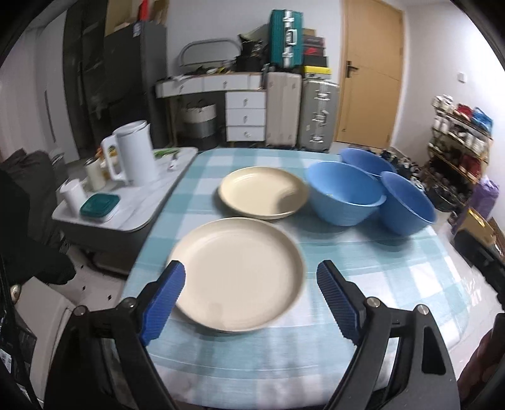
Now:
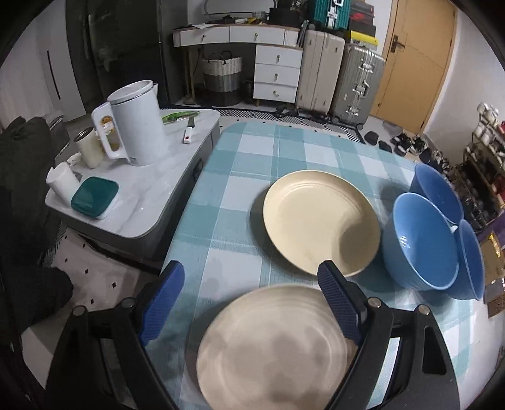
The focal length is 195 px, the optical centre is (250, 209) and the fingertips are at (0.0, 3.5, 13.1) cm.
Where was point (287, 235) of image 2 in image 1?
[238, 203]
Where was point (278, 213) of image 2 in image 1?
[231, 193]
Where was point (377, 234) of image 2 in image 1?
[306, 194]
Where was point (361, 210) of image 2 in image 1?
[296, 185]
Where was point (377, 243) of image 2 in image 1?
[306, 198]
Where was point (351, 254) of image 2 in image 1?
[287, 208]
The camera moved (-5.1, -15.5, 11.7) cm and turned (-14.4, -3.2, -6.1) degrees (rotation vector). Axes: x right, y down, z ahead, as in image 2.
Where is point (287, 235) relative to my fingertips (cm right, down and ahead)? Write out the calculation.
In image 1: (238, 203)
Lens distortion: small
Corrected for the turn = (238, 203) rotated by (14.4, 3.2, 6.1) degrees = (252, 152)
Shift in y = 152 - 235 = -83 px
Pixels from centre = 152 - 209 = -57 px
Depth = (focal length · move down - pixels from centre · move ahead) / shift = (195 · (-15.5) - (-57) · 11.7) / (-83) = (-3022.5 - (-666.9)) / (-83) = -2355.6 / (-83) = 28.4 cm
Right of the camera ≈ 5.5 cm
Down from the camera ≈ 3.9 cm
From the fingertips = (right, down, depth) - fingertips = (5.5, 3.9, 28.4) - (0.0, 3.5, 13.1) = (5.5, 0.4, 15.3) cm
Between the fingers? no
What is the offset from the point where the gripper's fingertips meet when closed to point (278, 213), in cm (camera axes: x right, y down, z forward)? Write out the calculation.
In image 1: (231, 193)
Lens distortion: small
Corrected for the turn = (231, 193) rotated by (14.4, 3.2, 6.1) degrees = (246, 140)
Shift in y = 140 - 213 = -73 px
Pixels from centre = 140 - 209 = -69 px
Depth = (focal length · move down - pixels from centre · move ahead) / shift = (195 · (-15.5) - (-69) · 11.7) / (-73) = (-3022.5 - (-807.3)) / (-73) = -2215.2 / (-73) = 30.3 cm
Right of the camera = (x - centre x) · depth / focal length = (278 - 250) · 30.3 / 195 = 4.4 cm
Down from the camera = (y - centre y) · depth / focal length = (213 - 209) · 30.3 / 195 = 0.6 cm
From the fingertips = (right, down, depth) - fingertips = (4.4, 0.6, 30.3) - (0.0, 3.5, 13.1) = (4.4, -2.9, 17.2) cm
Between the fingers? no
